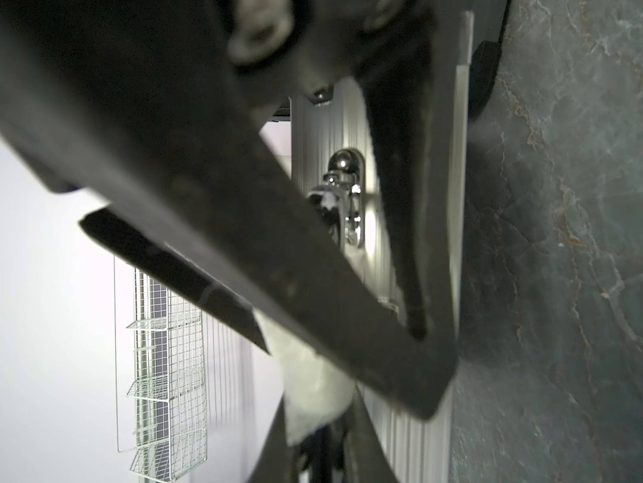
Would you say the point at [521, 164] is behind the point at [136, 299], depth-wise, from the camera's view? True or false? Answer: False.
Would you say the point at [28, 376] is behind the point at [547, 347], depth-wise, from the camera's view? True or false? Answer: True.
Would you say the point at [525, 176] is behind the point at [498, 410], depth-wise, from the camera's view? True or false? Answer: False.
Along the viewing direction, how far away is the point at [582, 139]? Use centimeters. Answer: About 16.6 centimeters.
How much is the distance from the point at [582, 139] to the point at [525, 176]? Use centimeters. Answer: Somewhere around 3.6 centimeters.
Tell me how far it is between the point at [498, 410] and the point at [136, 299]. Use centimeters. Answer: Around 64.6 centimeters, point to point.
